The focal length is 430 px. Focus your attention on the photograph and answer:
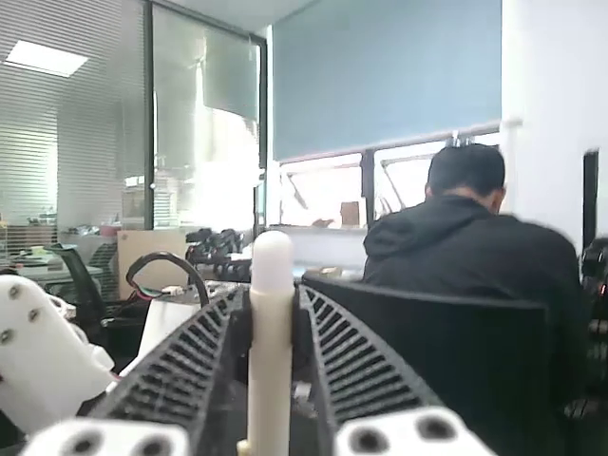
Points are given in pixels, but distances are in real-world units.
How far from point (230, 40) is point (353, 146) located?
3.493 feet

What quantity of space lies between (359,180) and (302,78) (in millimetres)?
771

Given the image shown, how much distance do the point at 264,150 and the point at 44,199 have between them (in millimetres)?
1264

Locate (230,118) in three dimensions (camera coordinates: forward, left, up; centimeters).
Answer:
(264.2, 42.0, 64.3)

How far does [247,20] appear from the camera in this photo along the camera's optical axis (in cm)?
264.9

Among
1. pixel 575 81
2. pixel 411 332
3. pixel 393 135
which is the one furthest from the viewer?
pixel 393 135

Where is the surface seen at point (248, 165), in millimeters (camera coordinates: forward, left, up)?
(2695, 316, 359)

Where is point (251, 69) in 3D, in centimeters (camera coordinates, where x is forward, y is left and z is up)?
(274.2, 30.2, 97.5)

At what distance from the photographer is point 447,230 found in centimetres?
74.2

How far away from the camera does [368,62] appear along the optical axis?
91.54 inches

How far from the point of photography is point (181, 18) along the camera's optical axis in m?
2.494

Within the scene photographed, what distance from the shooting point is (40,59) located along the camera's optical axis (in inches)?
81.02

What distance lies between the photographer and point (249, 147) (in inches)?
106.39

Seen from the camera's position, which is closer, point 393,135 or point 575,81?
point 575,81

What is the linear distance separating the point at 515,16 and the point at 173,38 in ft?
5.775

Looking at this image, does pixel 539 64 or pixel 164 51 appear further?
pixel 164 51

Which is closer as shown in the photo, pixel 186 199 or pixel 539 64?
pixel 539 64

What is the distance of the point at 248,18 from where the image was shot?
104.47 inches

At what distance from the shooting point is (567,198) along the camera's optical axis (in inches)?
66.63

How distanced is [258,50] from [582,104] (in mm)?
1841

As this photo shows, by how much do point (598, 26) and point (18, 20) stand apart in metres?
2.506

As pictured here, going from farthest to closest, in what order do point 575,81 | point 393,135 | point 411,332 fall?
point 393,135
point 575,81
point 411,332

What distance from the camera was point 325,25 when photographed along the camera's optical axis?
8.304 feet
